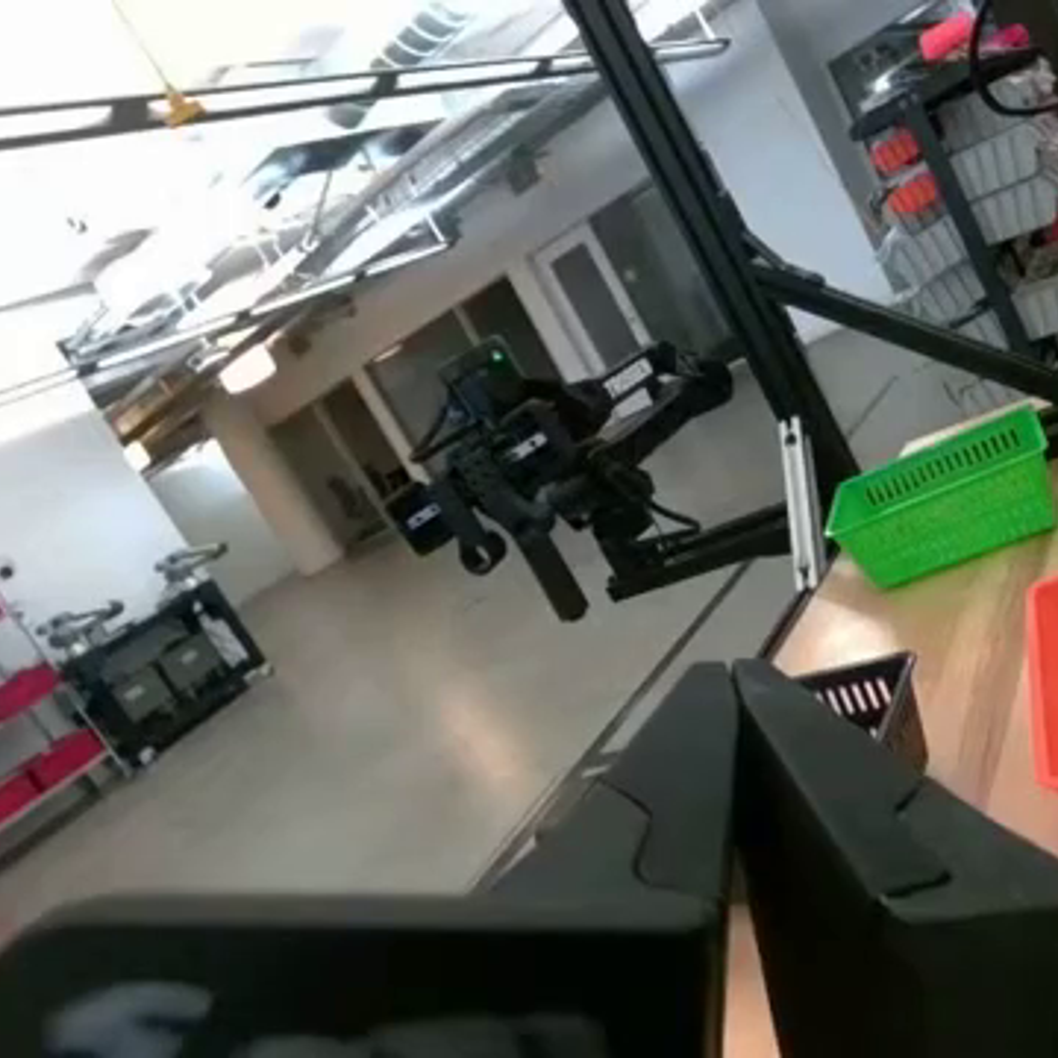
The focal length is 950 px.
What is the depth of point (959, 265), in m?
2.49
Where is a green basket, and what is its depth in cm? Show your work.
Position in the image: (959, 501)
Endpoints: (847, 549), (1043, 464)
Apparent span = sqrt((1043 - 847)**2 + (549 - 464)**2) = 214 px
True span ~ 13.3 cm
Depth = focal length * true span / apparent span = 950 * 13.3 / 214 = 59.0 cm
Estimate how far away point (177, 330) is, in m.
4.13
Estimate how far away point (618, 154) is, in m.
4.52
